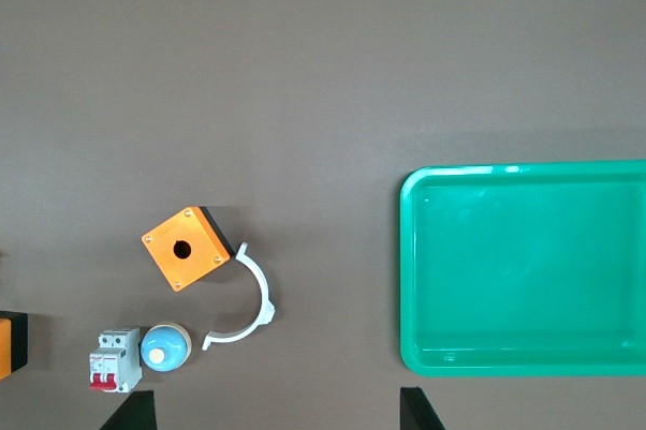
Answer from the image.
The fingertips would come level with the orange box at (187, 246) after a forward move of 0.339 meters.
